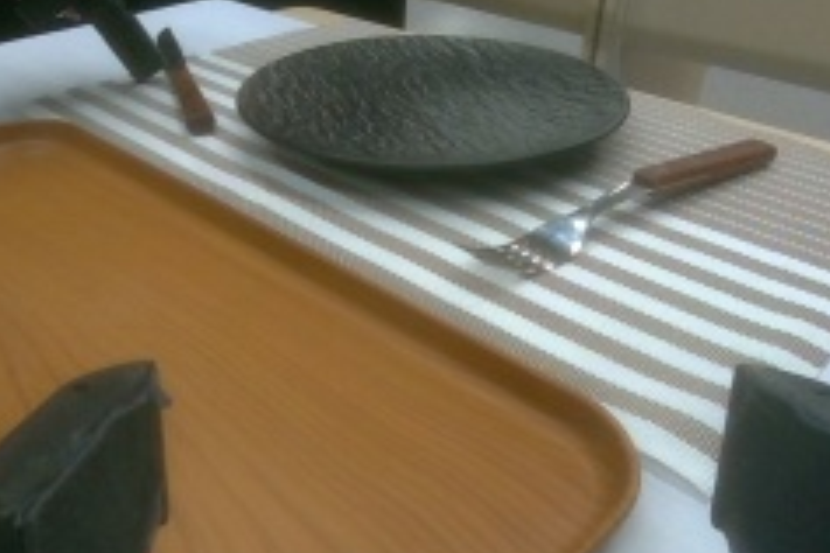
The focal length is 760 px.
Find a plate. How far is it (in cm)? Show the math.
Location: (436, 99)
Opposite edges: (240, 93), (628, 115)
Size in pixels = √((628 - 240)² + (115 - 93)²) = 389 px
Real size ≈ 20.4 cm
Depth = focal length × real size / size in pixels = 760 × 20.4 / 389 = 39.9 cm
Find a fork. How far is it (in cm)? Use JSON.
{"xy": [698, 169], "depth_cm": 35.6}
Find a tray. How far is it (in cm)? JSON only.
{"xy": [292, 421], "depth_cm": 23.2}
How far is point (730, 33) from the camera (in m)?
1.567
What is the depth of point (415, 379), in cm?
24.8
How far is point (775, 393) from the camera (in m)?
0.087
